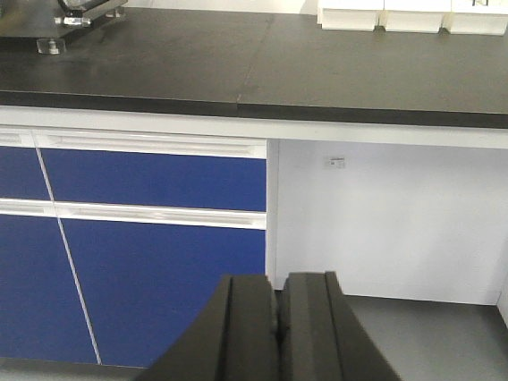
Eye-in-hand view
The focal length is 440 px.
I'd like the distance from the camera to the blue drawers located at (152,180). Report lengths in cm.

78.0 centimetres

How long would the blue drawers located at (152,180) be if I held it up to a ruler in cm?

38.5 centimetres

